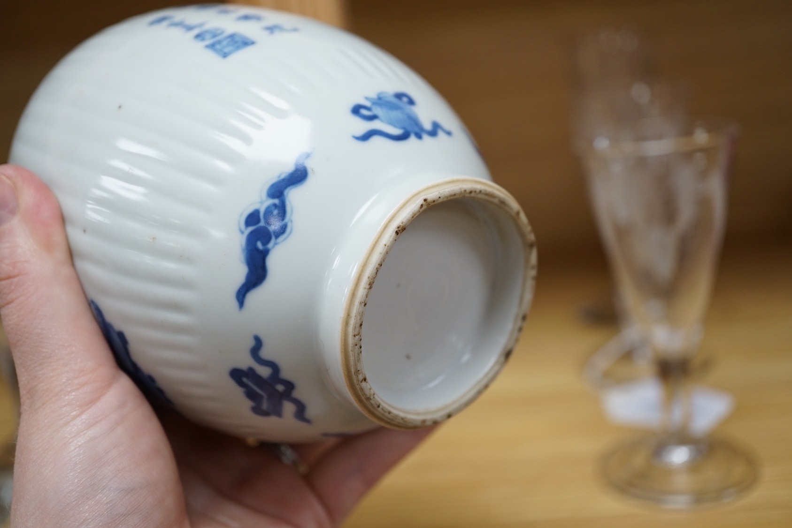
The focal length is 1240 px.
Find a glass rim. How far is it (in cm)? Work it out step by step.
Position in the image: (672, 143)
Opposite edges: (587, 149), (739, 129)
Apparent span = √((739 - 587)² + (149 - 129)²) = 153 px
Physical span ≈ 5.8 cm
Distance from the camera = focal length · physical span / apparent span = 1240 · 5.8 / 153 = 47.0 cm
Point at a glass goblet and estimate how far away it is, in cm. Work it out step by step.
Position in the image: (669, 293)
Opposite edges: (653, 122), (682, 505)
Apparent span = √((682 - 653)² + (505 - 122)²) = 384 px
Physical span ≈ 15.0 cm
Distance from the camera = focal length · physical span / apparent span = 1240 · 15.0 / 384 = 48.4 cm
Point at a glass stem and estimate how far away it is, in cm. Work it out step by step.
Position in the image: (675, 397)
Opposite edges: (673, 357), (677, 442)
Apparent span = √((677 - 673)² + (442 - 357)²) = 85 px
Physical span ≈ 3.4 cm
Distance from the camera = focal length · physical span / apparent span = 1240 · 3.4 / 85 = 49.6 cm
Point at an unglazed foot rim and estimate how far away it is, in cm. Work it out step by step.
Position in the image: (372, 272)
Opposite edges: (372, 417), (483, 179)
Apparent span = √((483 - 372)² + (417 - 179)²) = 263 px
Physical span ≈ 7.8 cm
Distance from the camera = focal length · physical span / apparent span = 1240 · 7.8 / 263 = 36.8 cm
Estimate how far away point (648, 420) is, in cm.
53.0
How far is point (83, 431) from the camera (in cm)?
39.6
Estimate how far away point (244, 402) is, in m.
0.381
